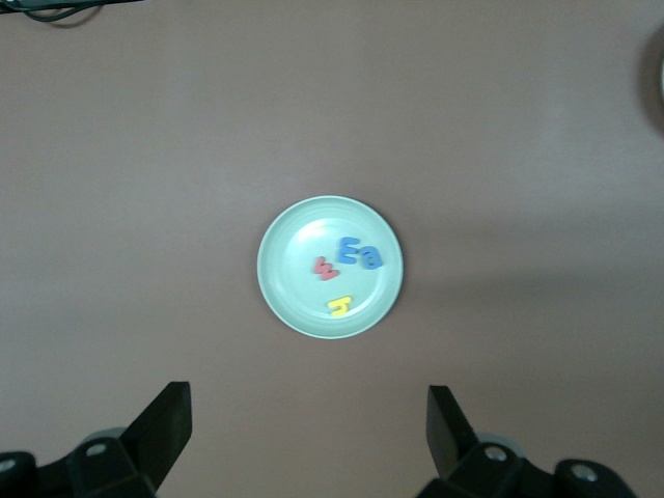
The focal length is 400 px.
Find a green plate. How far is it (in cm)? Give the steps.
Pixel: (330, 261)
Opposite edges: (257, 267), (403, 267)
Size in the image = 403 − 257 = 146 px
True size ≈ 20.2 cm
Distance = focal length × true size ÷ size in the image = 400 × 20.2 ÷ 146 = 55.3 cm
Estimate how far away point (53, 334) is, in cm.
62.6
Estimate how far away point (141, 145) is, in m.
0.584
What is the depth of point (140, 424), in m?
0.118
